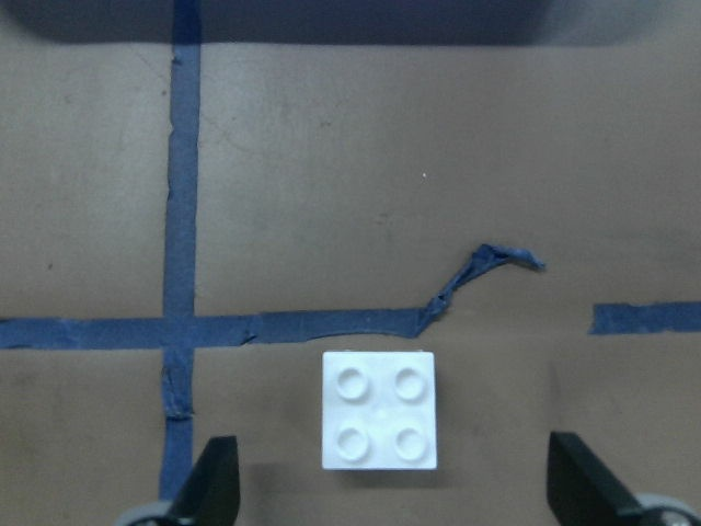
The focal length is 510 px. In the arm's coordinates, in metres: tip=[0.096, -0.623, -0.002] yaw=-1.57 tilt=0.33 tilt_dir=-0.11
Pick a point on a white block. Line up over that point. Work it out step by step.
White block: pixel (378, 419)
Where the gripper would land: (390, 446)
Error right in the image ≈ -0.005 m
Error up in the image ≈ 0.010 m
Image right, in the arm's axes = (cos(yaw), sin(yaw)) = (cos(-1.57), sin(-1.57)) = (0.001, -1.000)
Image up, in the arm's axes = (-sin(yaw), cos(yaw)) = (1.000, 0.001)
Move = error right · image right + error up · image up = -0.005 · (0.001, -1.000) + 0.010 · (1.000, 0.001) = (0.010, 0.005) m
Target = tip + move = (0.096, -0.623) + (0.010, 0.005) = (0.106, -0.618) m
Distance to move = √(0.010² + 0.005²) = 0.011 m
Lined up before the move (within 0.02 m)? 0.011 < 0.02, so yes
